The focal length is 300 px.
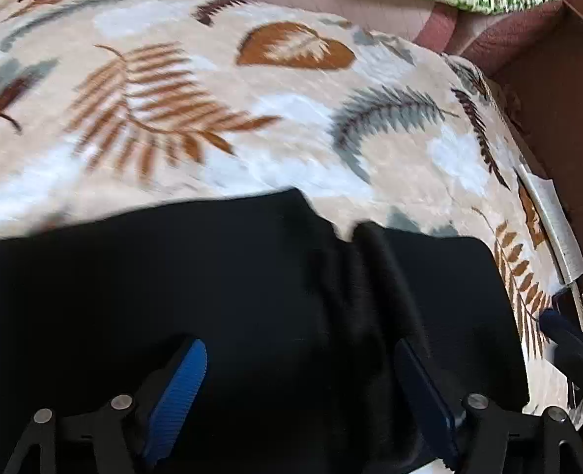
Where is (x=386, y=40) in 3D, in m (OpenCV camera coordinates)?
(0.155, -0.333, 0.411)

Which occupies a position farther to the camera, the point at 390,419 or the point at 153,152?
the point at 153,152

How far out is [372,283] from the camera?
6.08 inches

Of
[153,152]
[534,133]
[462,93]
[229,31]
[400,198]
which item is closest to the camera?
[153,152]

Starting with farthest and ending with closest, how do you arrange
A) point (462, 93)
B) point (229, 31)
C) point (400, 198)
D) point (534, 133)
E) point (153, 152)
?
point (534, 133) → point (462, 93) → point (229, 31) → point (400, 198) → point (153, 152)

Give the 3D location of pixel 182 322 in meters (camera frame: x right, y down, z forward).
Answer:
(-0.046, 0.035, 0.117)

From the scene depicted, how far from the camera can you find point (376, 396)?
12.7 centimetres

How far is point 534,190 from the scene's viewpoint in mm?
339

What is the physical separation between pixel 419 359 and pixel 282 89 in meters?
0.229

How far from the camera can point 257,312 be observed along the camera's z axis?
0.431ft

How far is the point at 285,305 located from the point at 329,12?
482 mm

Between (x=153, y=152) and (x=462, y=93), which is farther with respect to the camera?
(x=462, y=93)

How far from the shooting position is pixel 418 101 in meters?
0.315

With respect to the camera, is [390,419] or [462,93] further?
[462,93]

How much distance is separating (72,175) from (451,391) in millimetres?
208

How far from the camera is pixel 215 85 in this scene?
21.2 cm

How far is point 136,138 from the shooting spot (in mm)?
168

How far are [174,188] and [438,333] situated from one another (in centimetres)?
17.0

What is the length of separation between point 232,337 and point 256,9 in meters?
0.396

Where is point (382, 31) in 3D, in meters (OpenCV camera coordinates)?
(0.158, -0.373, 0.435)

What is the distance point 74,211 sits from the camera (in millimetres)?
135

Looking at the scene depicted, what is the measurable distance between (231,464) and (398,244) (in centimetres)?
15.1

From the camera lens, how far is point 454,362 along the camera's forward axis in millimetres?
143
